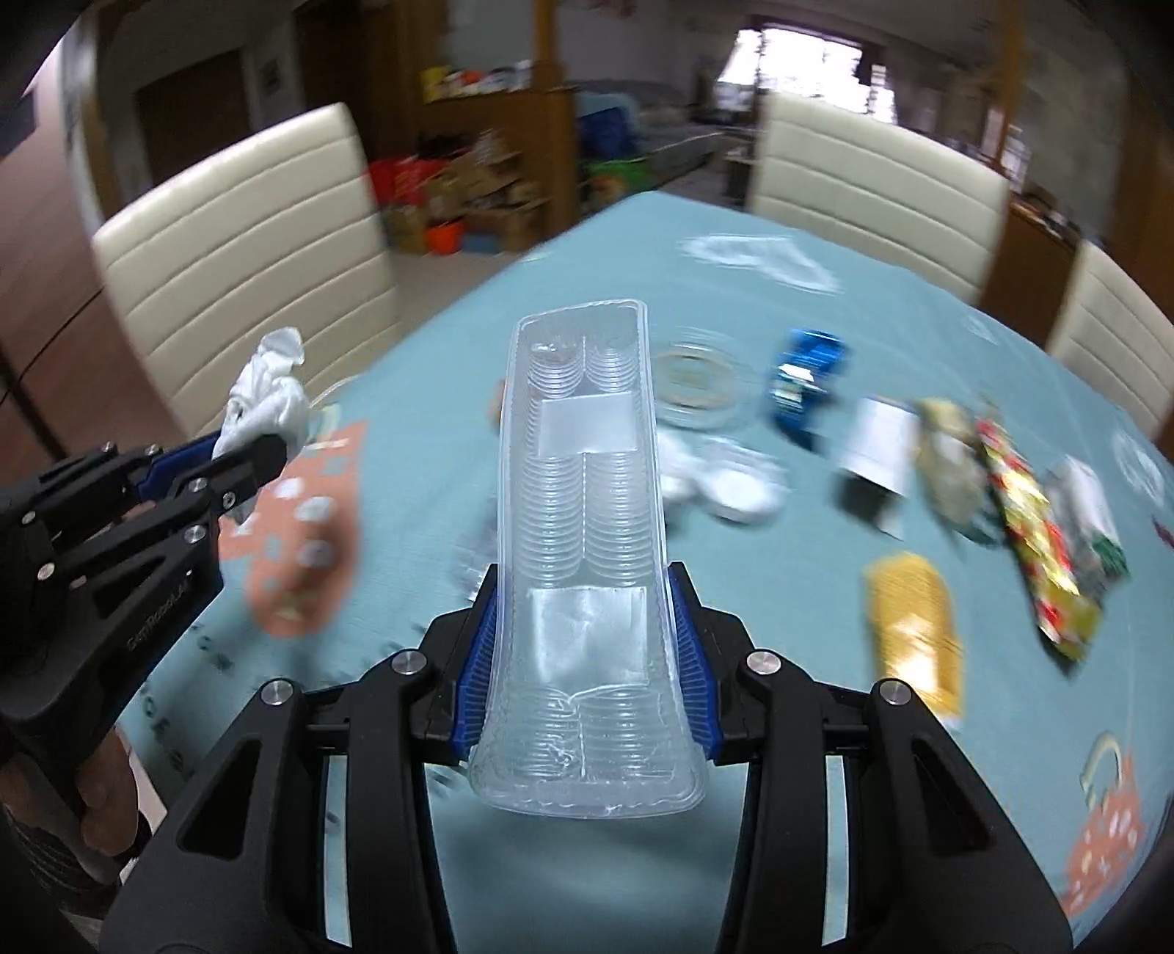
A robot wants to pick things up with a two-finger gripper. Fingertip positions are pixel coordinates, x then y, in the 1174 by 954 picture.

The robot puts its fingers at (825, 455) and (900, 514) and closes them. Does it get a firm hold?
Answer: Yes

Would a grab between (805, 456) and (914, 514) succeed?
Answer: Yes

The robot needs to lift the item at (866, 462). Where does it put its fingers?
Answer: [[855, 408], [885, 524]]

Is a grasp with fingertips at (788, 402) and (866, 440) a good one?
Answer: No

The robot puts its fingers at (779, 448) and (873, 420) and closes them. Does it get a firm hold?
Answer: No

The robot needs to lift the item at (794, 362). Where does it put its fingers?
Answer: [[759, 374], [836, 408]]

